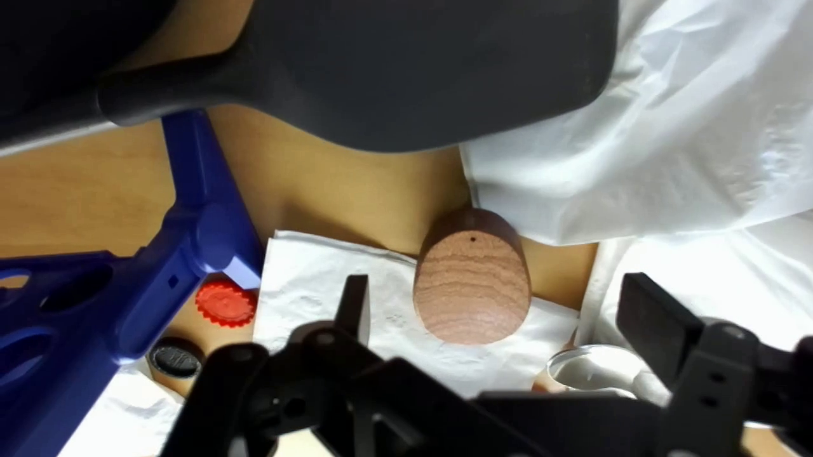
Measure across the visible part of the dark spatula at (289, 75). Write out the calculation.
Physical size ≈ 18.0 cm
Edges: (104, 77), (609, 73)
Size in the image = √((609 − 104)² + (77 − 73)²) = 505 px
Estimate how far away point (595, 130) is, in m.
0.177
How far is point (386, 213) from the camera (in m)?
0.214
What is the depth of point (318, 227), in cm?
22.3
